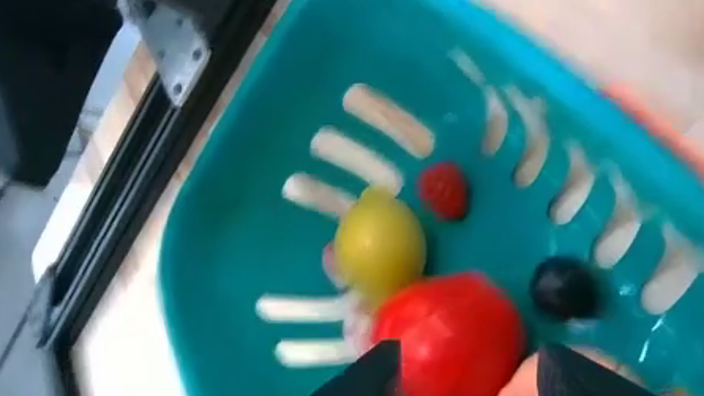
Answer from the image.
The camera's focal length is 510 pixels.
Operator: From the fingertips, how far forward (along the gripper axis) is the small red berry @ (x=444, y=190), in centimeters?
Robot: 14.1 centimeters or so.
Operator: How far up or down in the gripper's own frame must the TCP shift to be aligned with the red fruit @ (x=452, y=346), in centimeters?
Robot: Move the gripper 3.7 centimeters down.
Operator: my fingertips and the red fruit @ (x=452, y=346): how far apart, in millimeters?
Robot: 85 millimeters away.
